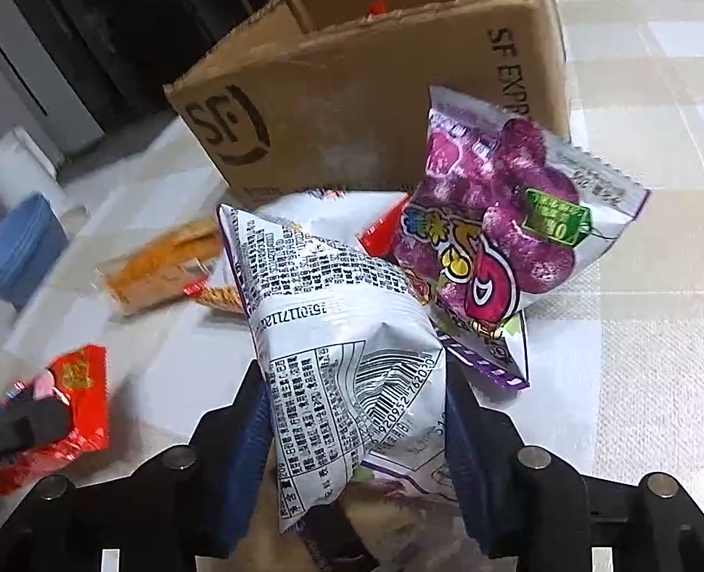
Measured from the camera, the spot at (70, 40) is 82.9 in away.
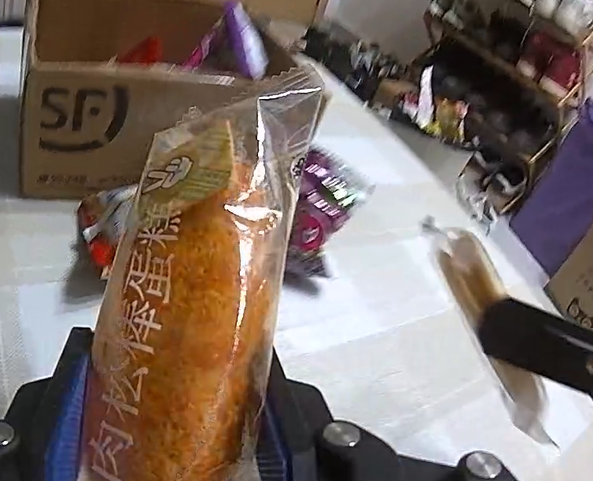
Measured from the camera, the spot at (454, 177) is 56.6 in away.
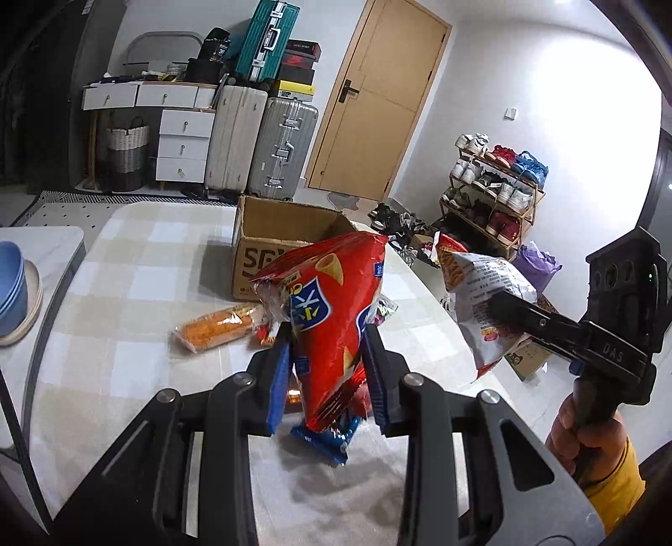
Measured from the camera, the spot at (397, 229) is 99.0 in away.
